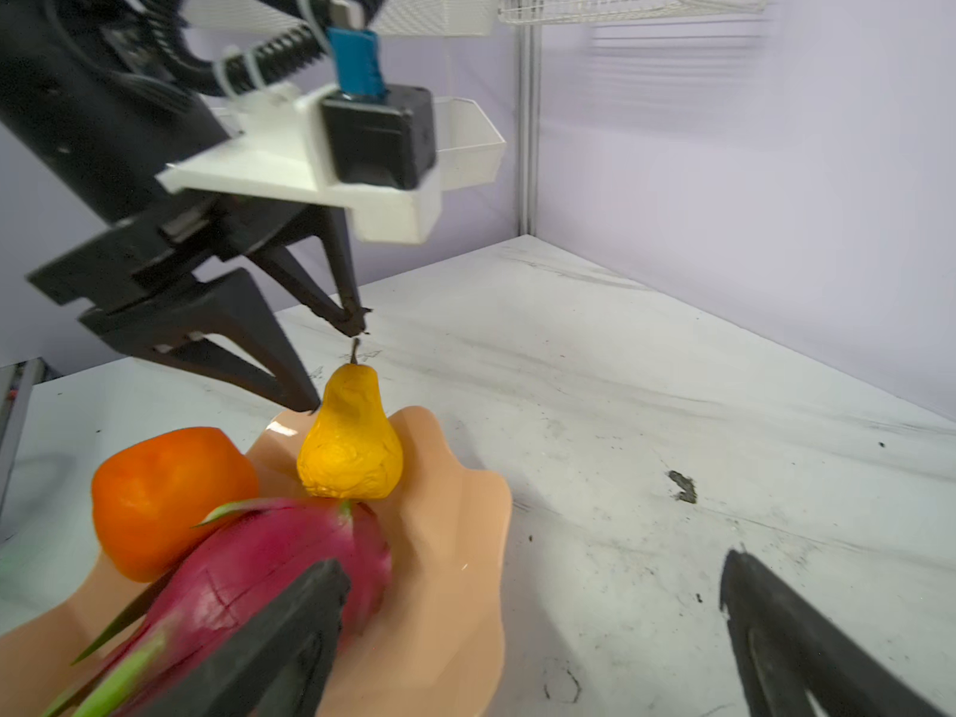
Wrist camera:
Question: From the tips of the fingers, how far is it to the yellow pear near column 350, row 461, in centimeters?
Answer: 17.3

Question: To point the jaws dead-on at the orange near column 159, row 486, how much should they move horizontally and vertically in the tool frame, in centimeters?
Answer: left 19.3, down 7.1

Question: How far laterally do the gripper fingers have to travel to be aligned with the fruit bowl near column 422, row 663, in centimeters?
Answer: left 5.6

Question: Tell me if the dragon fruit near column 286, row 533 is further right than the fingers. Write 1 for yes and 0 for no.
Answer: 0

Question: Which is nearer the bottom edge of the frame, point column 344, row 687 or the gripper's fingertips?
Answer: point column 344, row 687

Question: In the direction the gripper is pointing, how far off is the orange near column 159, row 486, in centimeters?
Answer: 9.9

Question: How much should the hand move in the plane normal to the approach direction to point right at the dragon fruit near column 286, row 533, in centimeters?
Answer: left 12.2, down 8.6

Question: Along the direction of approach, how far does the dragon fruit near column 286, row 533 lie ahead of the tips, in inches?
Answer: 3.3

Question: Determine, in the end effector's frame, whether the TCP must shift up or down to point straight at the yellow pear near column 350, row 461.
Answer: down

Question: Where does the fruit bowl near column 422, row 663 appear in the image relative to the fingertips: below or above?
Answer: below

